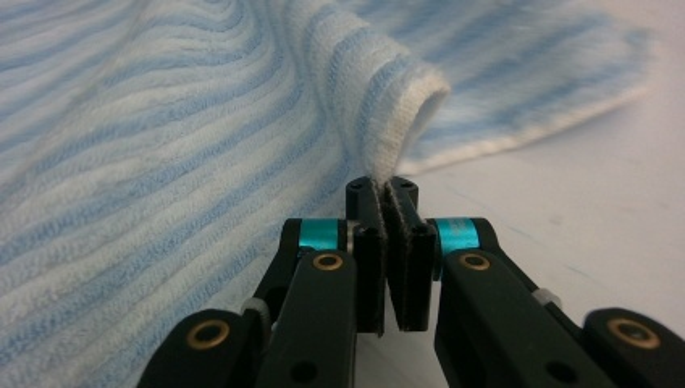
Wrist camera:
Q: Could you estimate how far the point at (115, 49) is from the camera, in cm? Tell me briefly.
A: The distance from the camera to the point at (115, 49) is 15.4 centimeters.
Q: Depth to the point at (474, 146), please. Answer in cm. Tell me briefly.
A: Along the camera's viewing axis, the point at (474, 146) is 13.2 centimeters out.
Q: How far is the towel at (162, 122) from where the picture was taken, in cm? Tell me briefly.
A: From the viewpoint of this photo, the towel at (162, 122) is 13.2 centimeters away.
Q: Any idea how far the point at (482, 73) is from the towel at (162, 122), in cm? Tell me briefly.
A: The towel at (162, 122) lies at a distance from the point at (482, 73) of about 13.3 centimeters.
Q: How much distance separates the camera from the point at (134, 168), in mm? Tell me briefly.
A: The point at (134, 168) has a depth from the camera of 121 millimeters.
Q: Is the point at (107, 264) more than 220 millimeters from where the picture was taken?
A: no
